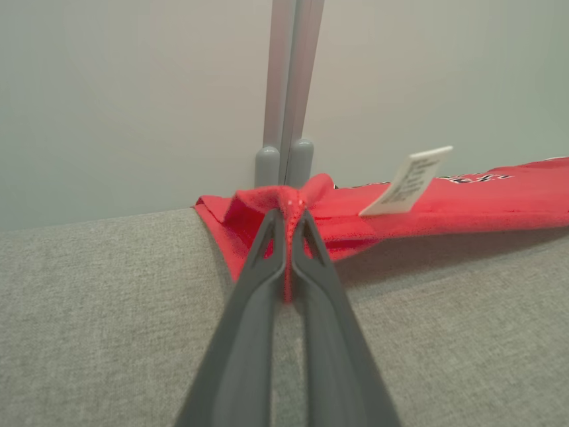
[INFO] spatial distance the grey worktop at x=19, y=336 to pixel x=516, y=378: 19.7 cm
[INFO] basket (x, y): no basket in view
